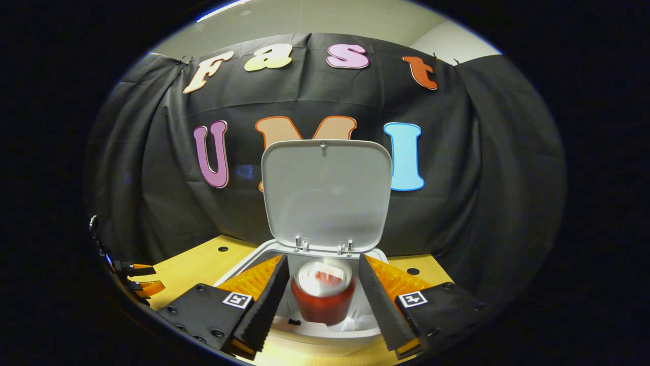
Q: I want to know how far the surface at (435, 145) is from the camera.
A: 53.4 cm
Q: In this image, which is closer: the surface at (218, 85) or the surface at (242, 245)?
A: The surface at (218, 85)
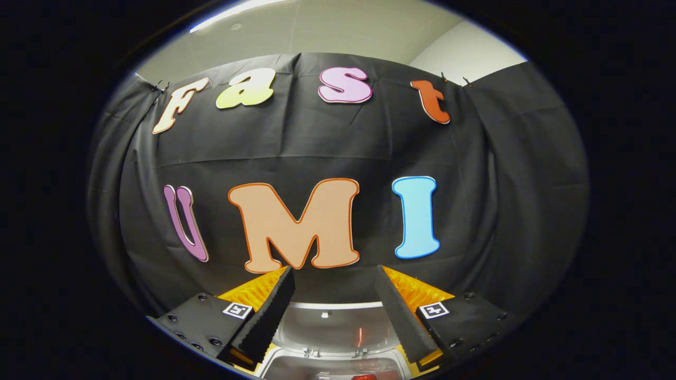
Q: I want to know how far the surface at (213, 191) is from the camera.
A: 37.5 cm
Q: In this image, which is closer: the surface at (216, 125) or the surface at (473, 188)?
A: The surface at (216, 125)
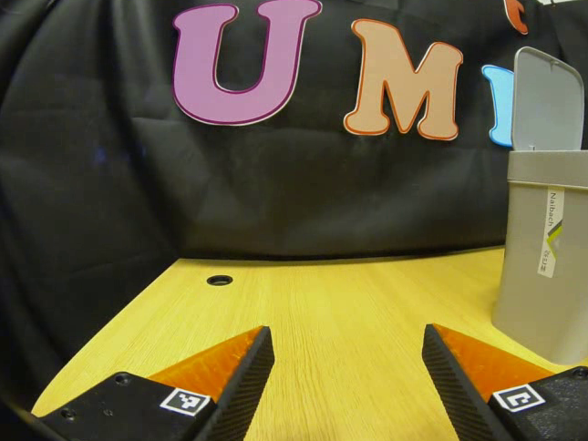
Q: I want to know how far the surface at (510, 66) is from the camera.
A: 56.5 cm
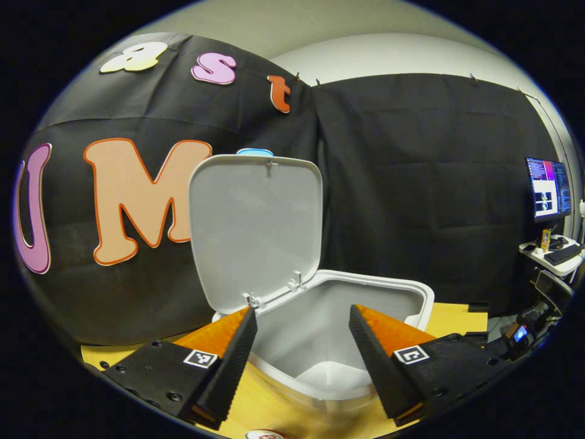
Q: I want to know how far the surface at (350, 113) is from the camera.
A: 80.6 cm
